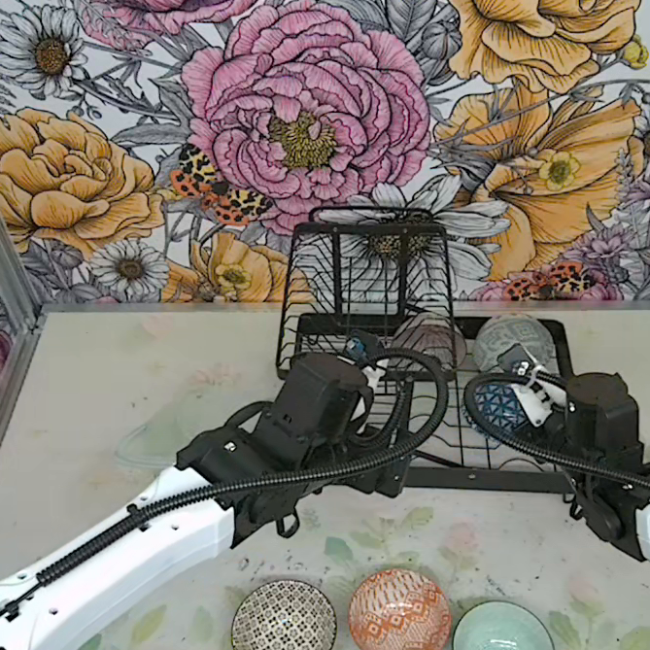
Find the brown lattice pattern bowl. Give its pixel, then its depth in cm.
(285, 630), 87.9 cm
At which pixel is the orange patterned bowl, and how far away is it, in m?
(399, 618), 0.892 m
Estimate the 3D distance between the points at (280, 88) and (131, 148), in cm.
23.5
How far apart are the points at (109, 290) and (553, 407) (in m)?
0.801
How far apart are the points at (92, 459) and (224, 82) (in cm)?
54.9
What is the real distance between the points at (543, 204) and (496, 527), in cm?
49.5
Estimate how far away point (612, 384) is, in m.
0.711
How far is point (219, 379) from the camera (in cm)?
114.9
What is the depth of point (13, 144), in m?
1.042
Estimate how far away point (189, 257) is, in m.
1.200
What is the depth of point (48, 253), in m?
1.197
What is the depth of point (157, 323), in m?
1.239
